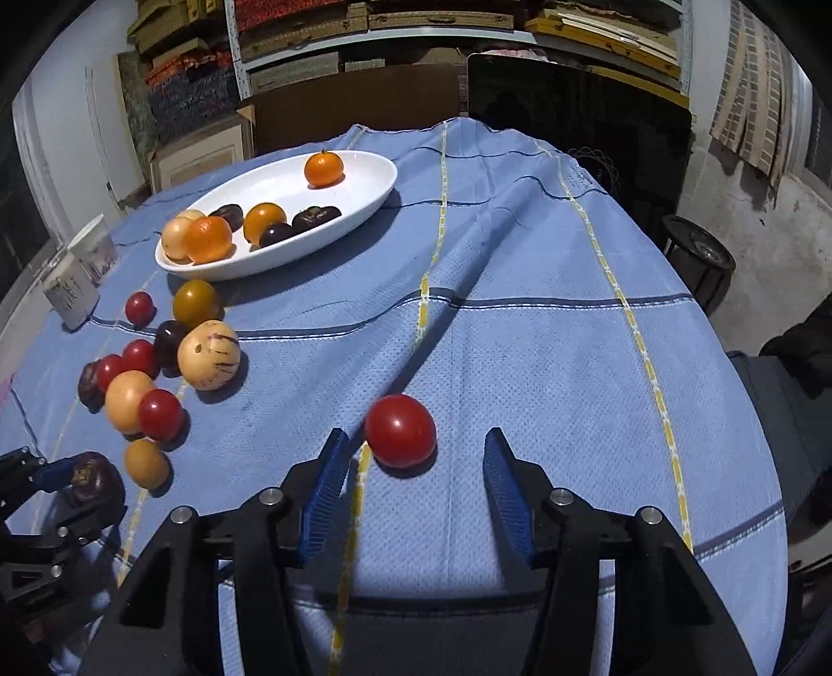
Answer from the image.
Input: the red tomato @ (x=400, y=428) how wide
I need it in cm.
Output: 2.7 centimeters
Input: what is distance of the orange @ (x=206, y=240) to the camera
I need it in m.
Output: 0.212 meters
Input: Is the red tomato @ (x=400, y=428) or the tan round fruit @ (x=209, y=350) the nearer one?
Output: The red tomato
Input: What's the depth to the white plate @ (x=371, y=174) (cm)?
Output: 30.4 centimeters
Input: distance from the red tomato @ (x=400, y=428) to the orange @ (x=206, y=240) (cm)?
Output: 22.8 centimeters
